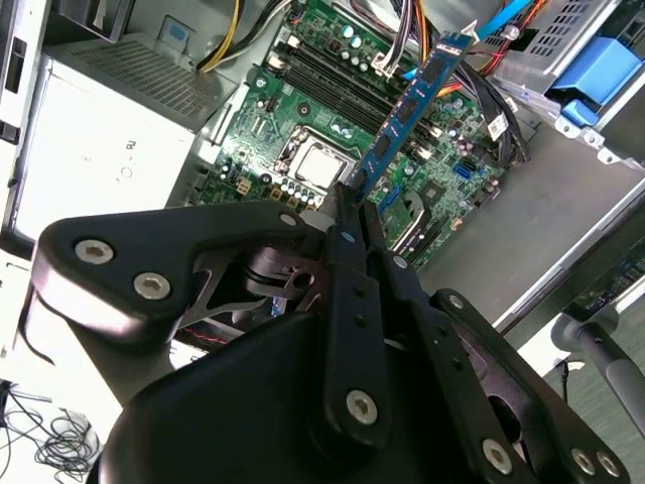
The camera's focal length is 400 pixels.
(1) Taking the spot at pixel (152, 335) as the reference, how far behind it is the spot at pixel (292, 167) in depth, in centimeters?
Solution: 30.3
(2) Taking the spot at pixel (321, 436) as the reference, how far behind it is the spot at pixel (104, 195) in depth, in centimeters?
Solution: 17.4
(3) Taking the spot at pixel (326, 451) as the reference, how far behind it is the spot at pixel (565, 268) in depth, in centimeters?
Solution: 19.5
(4) how far is it the spot at pixel (104, 195) to the spot at pixel (565, 268)
Report lengths in centimeters.
Solution: 29.1
(5) How far is the spot at pixel (384, 470) from me, looking through this camera, in centimeters?
Solution: 6.4
(6) Estimate the true distance between the spot at pixel (152, 335) and the spot at pixel (326, 451). Report lengths in centimeters.
Solution: 3.5
(7) Let me check the distance from the spot at pixel (321, 436) to the spot at pixel (292, 167). Report lengths in centimeters.
Solution: 32.7
